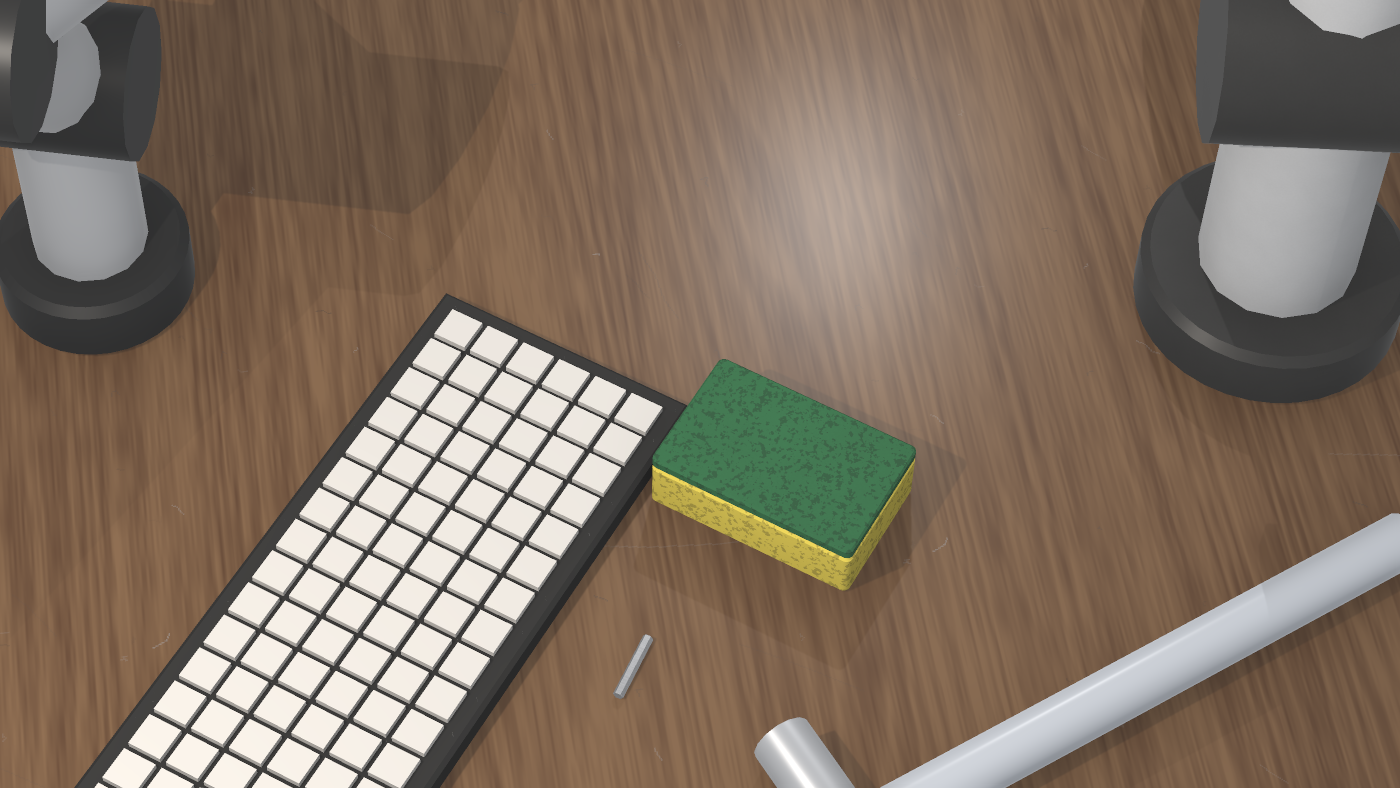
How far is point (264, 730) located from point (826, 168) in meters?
0.407

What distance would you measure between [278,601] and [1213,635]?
0.405m

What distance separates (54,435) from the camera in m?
1.566

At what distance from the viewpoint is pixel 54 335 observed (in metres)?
1.579

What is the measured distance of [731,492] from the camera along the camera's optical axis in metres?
1.516

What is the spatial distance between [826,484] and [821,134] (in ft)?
0.754

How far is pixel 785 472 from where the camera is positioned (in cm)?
152.3

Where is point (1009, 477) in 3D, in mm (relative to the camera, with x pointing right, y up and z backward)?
(140, -38, -1564)

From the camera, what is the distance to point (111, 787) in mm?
1446

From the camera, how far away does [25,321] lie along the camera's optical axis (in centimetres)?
158.4

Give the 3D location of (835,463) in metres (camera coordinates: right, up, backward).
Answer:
(0.060, -0.031, -1.526)

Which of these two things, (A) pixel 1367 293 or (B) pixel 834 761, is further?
(A) pixel 1367 293

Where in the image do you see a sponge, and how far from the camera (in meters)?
(783, 473), 1.522 meters

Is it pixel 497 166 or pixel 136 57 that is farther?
pixel 497 166

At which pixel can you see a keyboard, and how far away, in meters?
(403, 572), 1.511 meters

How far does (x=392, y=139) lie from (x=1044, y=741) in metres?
0.452

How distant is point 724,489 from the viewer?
4.976 feet

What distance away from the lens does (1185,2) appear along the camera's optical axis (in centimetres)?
173.3
